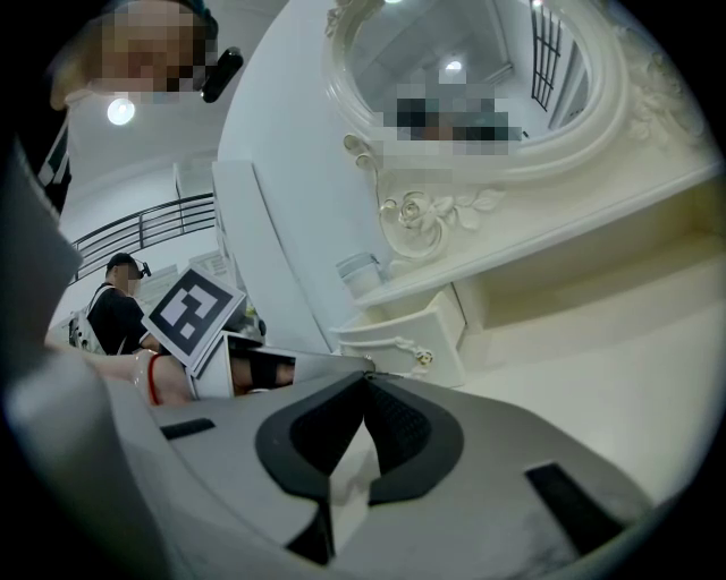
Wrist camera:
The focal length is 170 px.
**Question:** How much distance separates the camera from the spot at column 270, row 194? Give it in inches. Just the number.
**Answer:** 31.2

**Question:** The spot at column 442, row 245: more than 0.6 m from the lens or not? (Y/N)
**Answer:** N

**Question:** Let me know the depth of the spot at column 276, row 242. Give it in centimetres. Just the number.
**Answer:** 85.2

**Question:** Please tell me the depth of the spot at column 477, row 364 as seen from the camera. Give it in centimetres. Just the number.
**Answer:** 14.4

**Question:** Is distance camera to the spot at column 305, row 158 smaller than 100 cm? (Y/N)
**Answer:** Y

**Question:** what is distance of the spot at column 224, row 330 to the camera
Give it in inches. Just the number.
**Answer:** 4.0

